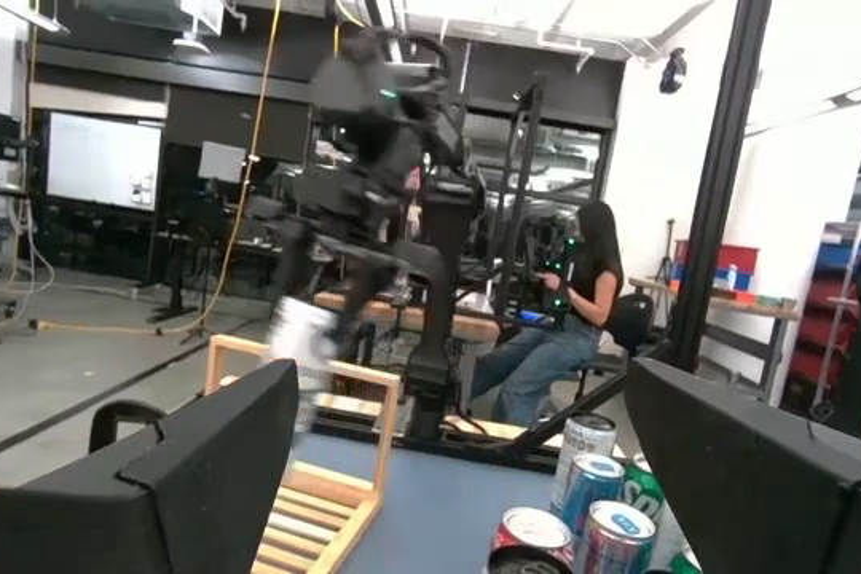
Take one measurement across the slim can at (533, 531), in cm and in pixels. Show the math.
Real size ~ 5.8 cm
Opposite edges: (497, 526), (571, 538)
Size in the image = sqrt((571 - 497)**2 + (538 - 526)**2) = 75 px
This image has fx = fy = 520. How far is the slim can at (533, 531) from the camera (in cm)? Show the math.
Depth = focal length * real size / size in the image = 520 * 5.8 / 75 = 40.2 cm
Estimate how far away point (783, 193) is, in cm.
336.8
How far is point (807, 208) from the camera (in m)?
3.28
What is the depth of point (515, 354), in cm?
224.6
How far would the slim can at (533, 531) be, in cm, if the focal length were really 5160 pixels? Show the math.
Depth = focal length * real size / size in the image = 5160 * 5.8 / 75 = 399.0 cm
